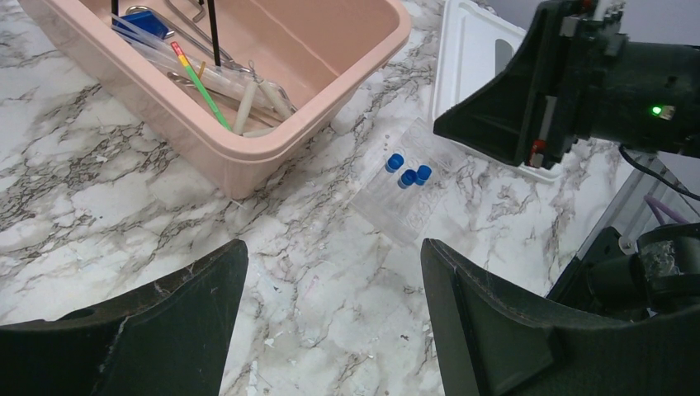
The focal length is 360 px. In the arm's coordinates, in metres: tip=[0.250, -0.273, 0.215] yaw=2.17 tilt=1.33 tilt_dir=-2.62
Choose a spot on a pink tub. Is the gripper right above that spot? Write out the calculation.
Pink tub: at (317, 43)
Going straight down, the gripper lands at: (271, 313)
Offset right in the picture: about 0.014 m
Offset up in the picture: about 0.270 m
Picture right, in the arm's axes = (cos(yaw), sin(yaw)) = (cos(2.17), sin(2.17)) = (-0.564, 0.826)
Picture up, in the arm's axes = (-sin(yaw), cos(yaw)) = (-0.826, -0.564)
Move = offset right * picture right + offset up * picture up = 0.014 * (-0.564, 0.826) + 0.270 * (-0.826, -0.564) = (-0.231, -0.141) m
New position = tip + move = (0.250, -0.273) + (-0.231, -0.141) = (0.019, -0.414) m
Length of the move = sqrt((-0.231)^2 + (-0.141)^2) = 0.271 m
Lined up (within 0.02 m)? 0.271 >= 0.02, so no
